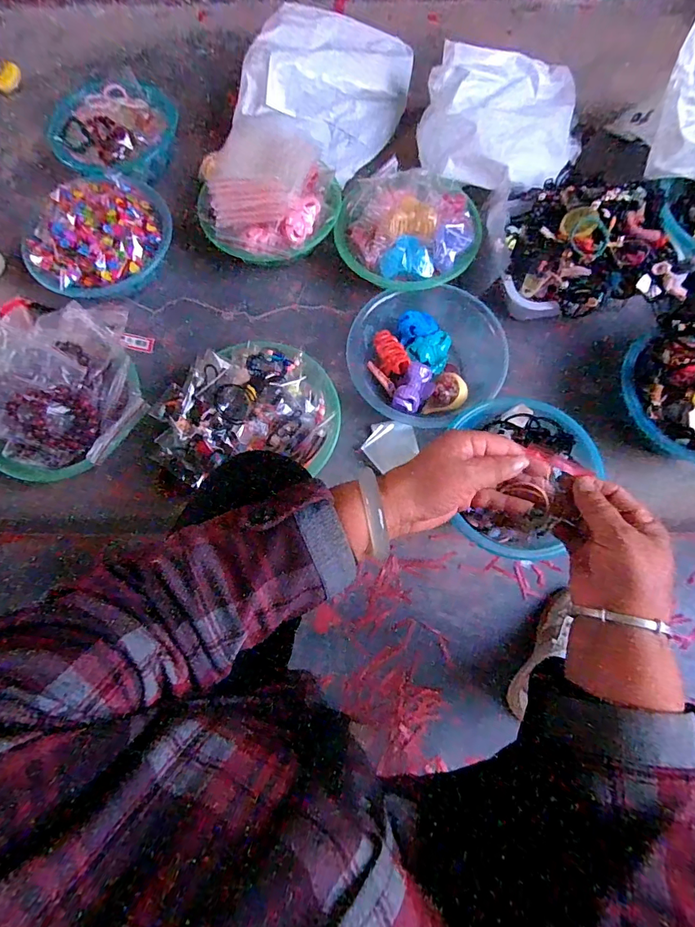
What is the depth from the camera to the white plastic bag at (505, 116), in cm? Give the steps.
Opposite edges: (421, 116), (574, 115)
Real size across the view ≈ 26.5 cm
Size in pixels = sqrt((574 - 421)^2 + (116 - 115)^2) = 153 px
Focal length ≈ 410 px
Distance = focal length * real size / size in pixels = 410 * 26.5 / 153 = 71.0 cm
